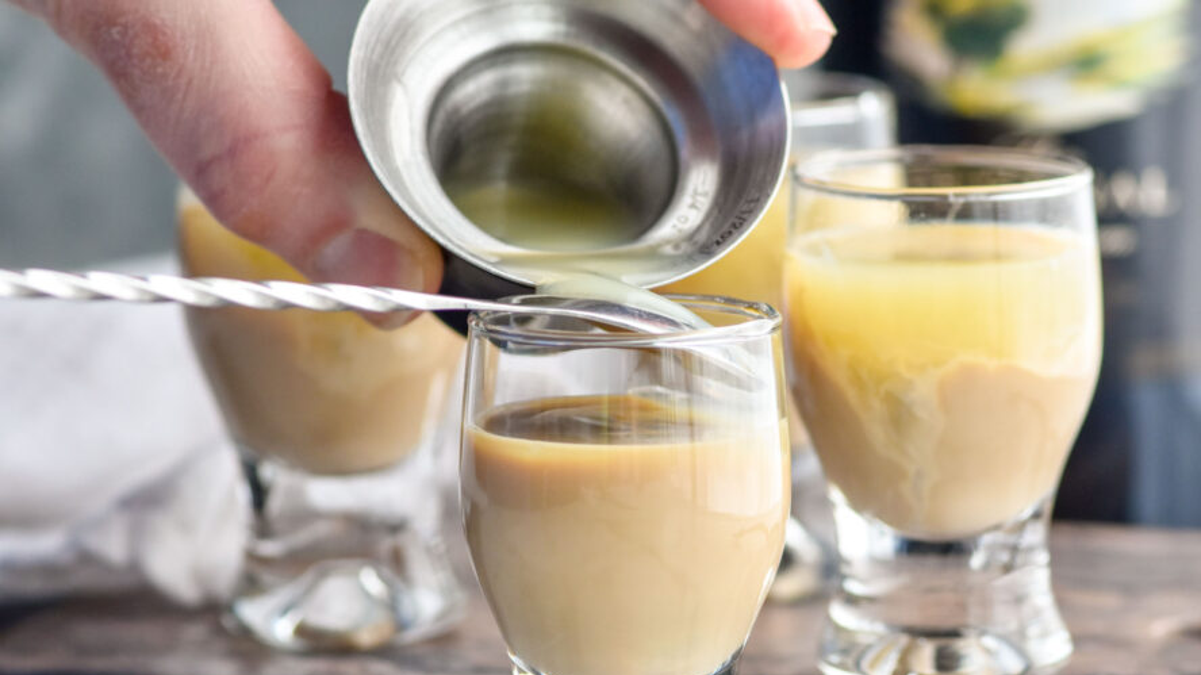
<question>Estimate depth: the glass rim at pixel (x=697, y=336). Reply in plain English.</question>
<answer>Roughly 0.372 m from the viewpoint.</answer>
<question>Compute the depth of the surface at (x=1111, y=594) in camera coordinates. Reply in plain English.</question>
<answer>0.493 m, roughly.</answer>
<question>Between the footed shot glass at pixel (x=624, y=571) and the surface at (x=291, y=337), what's closest to the camera? Reply in plain English.</question>
<answer>The footed shot glass at pixel (x=624, y=571) is the nearer one.</answer>
<question>camera to the surface at (x=760, y=72) distance pls
Reply in plain English.</question>
<answer>Looks like 0.412 m.</answer>
<question>What's the depth to the surface at (x=563, y=382)? Reply in plain English.</question>
<answer>Close to 0.376 m.</answer>
